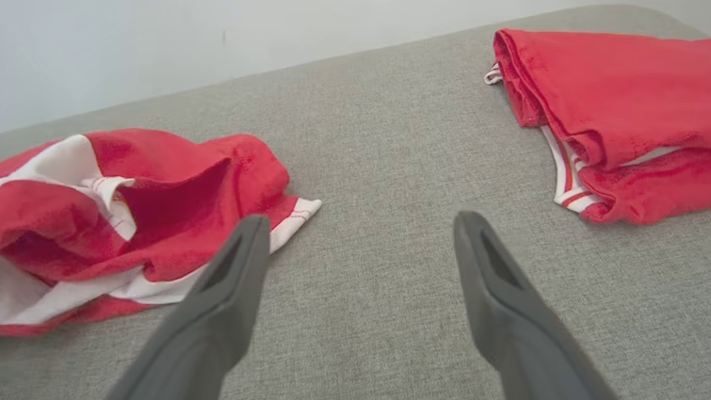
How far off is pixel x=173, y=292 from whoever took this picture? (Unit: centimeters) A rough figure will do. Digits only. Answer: 23
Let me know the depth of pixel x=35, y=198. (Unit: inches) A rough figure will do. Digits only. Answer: 8
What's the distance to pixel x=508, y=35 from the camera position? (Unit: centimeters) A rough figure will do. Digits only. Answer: 32
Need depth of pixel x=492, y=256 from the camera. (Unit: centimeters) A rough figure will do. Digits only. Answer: 10
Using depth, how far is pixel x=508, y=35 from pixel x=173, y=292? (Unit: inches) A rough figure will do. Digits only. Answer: 11
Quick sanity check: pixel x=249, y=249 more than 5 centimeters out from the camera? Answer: yep
